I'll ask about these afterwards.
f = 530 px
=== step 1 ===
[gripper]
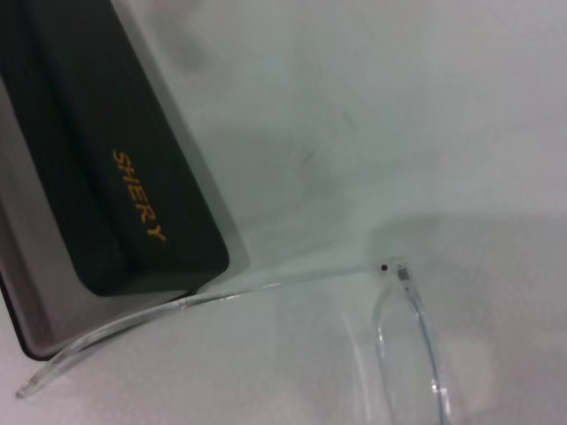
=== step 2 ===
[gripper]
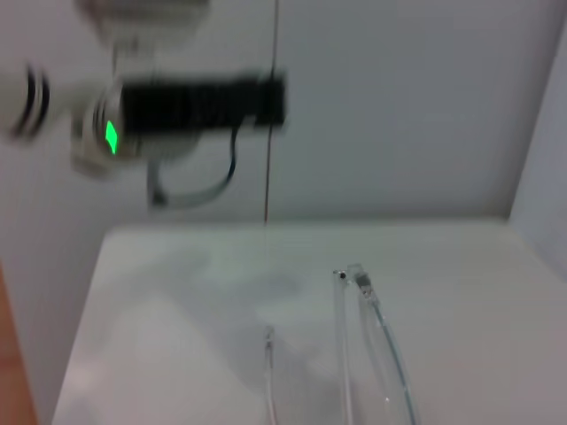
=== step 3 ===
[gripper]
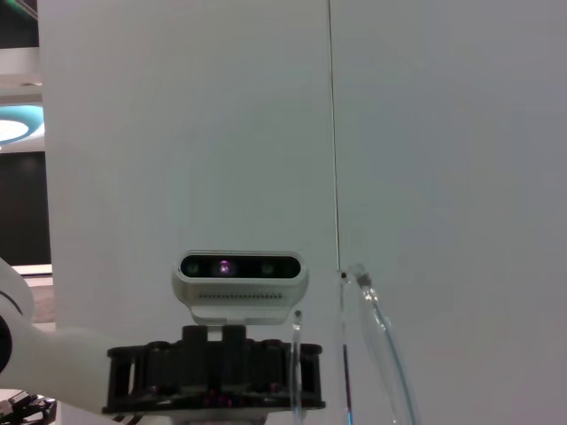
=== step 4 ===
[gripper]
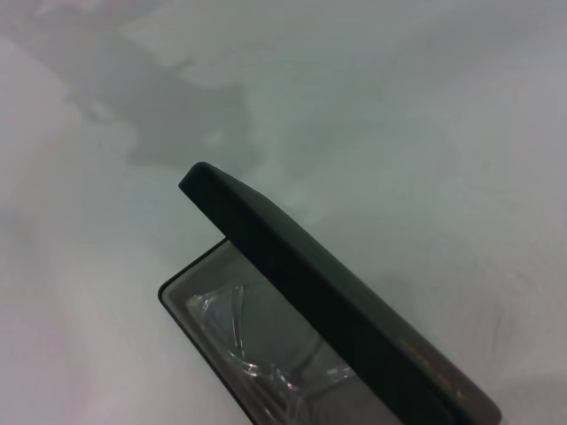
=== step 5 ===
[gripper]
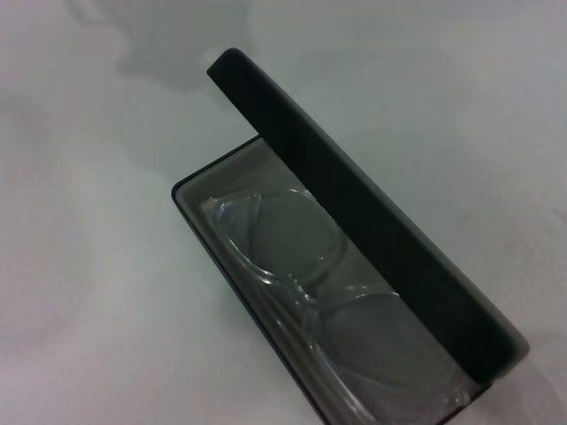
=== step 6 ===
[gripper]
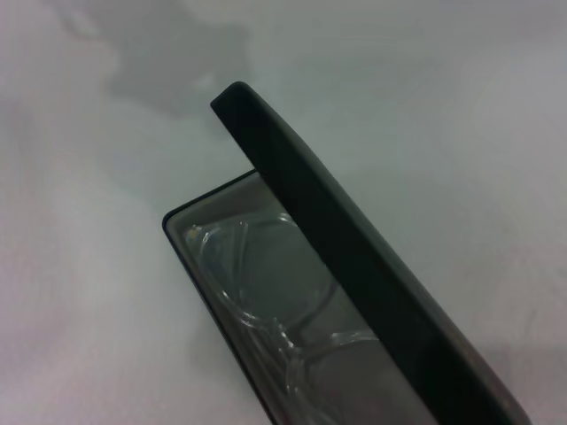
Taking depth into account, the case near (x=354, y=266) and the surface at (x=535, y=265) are 4.9 in apart.
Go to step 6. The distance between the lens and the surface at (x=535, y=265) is 9.6 in.
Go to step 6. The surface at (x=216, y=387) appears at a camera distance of 8.7 in.
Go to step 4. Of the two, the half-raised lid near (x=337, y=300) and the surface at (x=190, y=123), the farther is the surface at (x=190, y=123).
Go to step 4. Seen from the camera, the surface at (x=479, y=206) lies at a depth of 11.5 in.
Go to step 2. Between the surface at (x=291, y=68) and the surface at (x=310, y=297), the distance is 10.9 in.
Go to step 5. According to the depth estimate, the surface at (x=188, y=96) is 12.0 in from the camera.
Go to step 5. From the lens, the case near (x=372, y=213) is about 6.6 in away.
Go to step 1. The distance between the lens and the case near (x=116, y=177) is 5.6 in.
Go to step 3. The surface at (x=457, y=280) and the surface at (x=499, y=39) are 12.3 in apart.
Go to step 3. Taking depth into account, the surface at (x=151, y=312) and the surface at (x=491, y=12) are 23.5 in apart.
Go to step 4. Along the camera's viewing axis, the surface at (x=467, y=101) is 13.3 in out.
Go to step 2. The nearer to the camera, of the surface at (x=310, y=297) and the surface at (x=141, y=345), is the surface at (x=141, y=345).
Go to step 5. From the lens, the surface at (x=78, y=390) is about 9.0 in away.
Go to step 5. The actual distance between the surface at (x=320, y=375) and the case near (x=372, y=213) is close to 3.4 in.
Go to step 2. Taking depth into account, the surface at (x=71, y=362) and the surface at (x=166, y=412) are 4.1 in apart.
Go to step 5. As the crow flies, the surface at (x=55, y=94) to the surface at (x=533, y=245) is 10.6 in.
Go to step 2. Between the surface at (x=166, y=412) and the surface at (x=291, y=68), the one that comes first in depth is the surface at (x=166, y=412).
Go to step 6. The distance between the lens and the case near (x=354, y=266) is 6.3 in.
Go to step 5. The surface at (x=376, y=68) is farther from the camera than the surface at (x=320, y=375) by 3.1 in.
